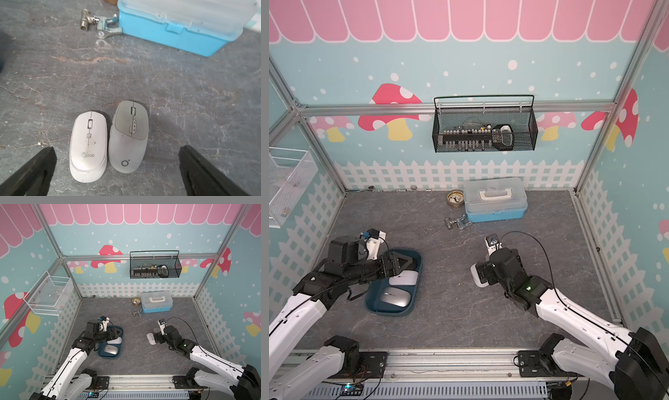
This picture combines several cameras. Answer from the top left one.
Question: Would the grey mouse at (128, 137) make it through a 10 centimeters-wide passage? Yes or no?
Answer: Yes

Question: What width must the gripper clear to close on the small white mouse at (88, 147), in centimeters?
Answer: 5.8 centimeters

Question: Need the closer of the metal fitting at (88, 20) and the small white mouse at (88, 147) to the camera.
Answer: The small white mouse

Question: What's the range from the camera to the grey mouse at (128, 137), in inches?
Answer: 8.2 inches

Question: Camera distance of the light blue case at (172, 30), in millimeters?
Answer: 305 millimeters

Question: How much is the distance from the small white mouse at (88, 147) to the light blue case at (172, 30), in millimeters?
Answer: 285 millimeters

